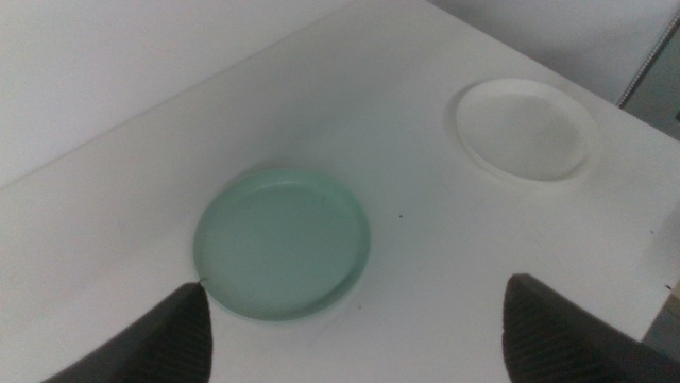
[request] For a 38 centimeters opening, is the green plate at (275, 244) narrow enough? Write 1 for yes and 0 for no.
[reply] 1
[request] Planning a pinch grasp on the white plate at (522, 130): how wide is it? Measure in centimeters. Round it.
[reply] 18 centimeters
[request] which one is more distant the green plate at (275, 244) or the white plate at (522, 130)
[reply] the white plate
